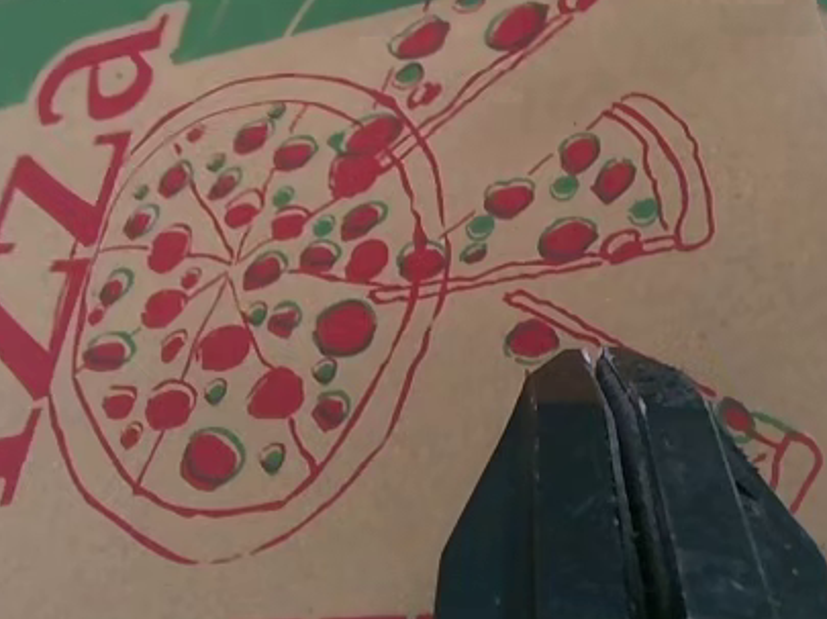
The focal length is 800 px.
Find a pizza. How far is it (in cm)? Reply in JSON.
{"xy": [233, 378], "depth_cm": 12.5}
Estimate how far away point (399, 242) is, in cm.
12.8
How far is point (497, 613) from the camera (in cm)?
6.0
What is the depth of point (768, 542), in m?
0.06
